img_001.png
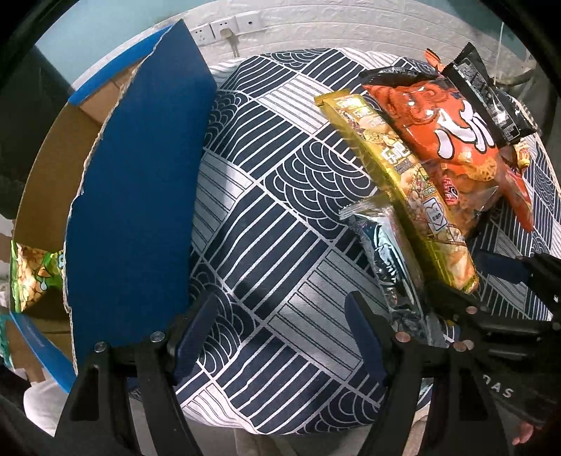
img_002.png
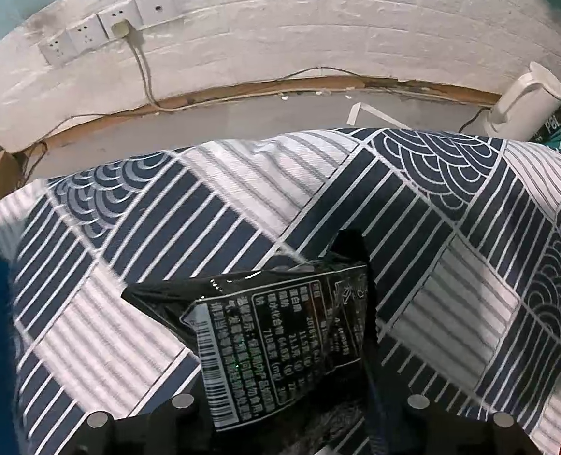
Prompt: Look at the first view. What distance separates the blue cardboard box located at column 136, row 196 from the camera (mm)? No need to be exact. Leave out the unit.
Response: 102

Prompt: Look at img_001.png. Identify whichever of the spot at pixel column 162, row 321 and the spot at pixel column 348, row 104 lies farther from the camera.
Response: spot at pixel column 348, row 104

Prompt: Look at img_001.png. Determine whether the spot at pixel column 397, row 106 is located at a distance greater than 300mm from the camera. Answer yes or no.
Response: No.

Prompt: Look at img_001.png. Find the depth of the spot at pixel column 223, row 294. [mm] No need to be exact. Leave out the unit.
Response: 145

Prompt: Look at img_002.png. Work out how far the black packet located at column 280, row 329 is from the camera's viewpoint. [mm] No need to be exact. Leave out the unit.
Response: 70

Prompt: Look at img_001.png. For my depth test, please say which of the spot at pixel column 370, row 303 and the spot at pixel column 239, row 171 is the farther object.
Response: spot at pixel column 239, row 171

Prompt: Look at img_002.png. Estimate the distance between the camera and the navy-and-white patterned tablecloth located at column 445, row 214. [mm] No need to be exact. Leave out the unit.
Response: 156

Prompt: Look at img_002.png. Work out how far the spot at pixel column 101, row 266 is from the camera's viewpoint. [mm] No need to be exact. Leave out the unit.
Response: 145

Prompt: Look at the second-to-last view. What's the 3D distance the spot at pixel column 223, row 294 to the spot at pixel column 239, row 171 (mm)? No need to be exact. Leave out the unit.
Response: 97

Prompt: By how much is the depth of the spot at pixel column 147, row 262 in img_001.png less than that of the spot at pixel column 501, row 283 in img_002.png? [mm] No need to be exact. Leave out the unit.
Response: 38

